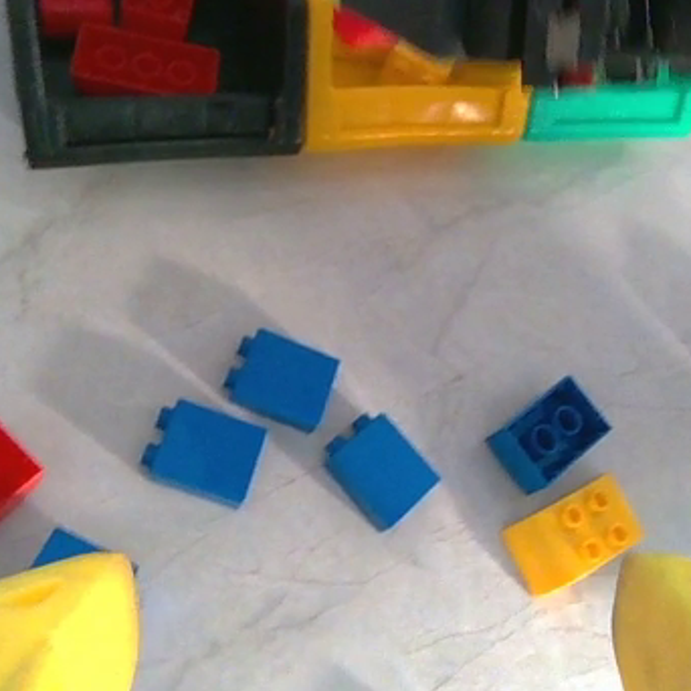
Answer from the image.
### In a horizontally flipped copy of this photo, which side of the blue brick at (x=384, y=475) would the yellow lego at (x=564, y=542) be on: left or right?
left

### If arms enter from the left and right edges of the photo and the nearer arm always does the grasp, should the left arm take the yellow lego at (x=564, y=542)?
no

